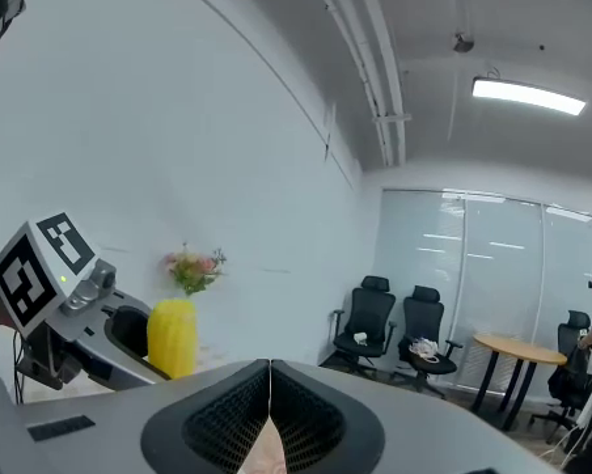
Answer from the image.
Estimate how far pixel 414,138 lies from pixel 355,214 in the physical scene. Measure in m. Return JSON.
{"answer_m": 1.43}
Estimate how far pixel 195,197 lies from pixel 294,278 in the physical scene. Measure in m. Return JSON.
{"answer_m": 0.82}
Estimate how far pixel 355,282 lies from pixel 282,351 in the physical scene. Measure in m. Return JSON.
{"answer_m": 1.51}
Is pixel 314,182 less than 2 m out from the lens? Return JSON.
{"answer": true}
Depth reading at pixel 294,278 (m)? Return JSON.
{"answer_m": 1.27}
Quick one: pixel 195,197 or pixel 355,214, which is farther out from the camera? Return JSON.
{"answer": "pixel 355,214"}
